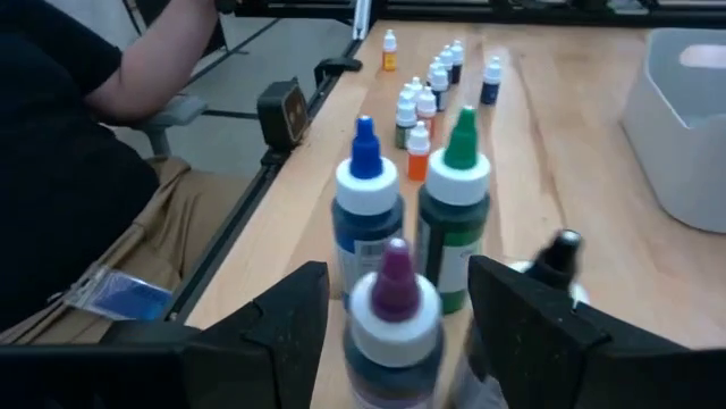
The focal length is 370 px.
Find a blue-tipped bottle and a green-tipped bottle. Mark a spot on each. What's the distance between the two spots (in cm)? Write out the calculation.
Blue-tipped bottle: at (366, 206), depth: about 15.9 cm
Green-tipped bottle: at (455, 191), depth: about 16.1 cm
Difference in the image plane: about 3.9 cm
Depth difference = 16.1 - 15.9 = 0.2 cm
Total distance = sqrt(difference in the image plane^2 + depth difference^2) = sqrt(3.9^2 + 0.2^2) = 3.9 cm
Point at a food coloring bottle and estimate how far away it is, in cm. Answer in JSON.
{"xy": [394, 330], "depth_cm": 10.5}
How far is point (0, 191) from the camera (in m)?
0.426
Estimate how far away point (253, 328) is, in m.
0.064
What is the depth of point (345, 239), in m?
0.171
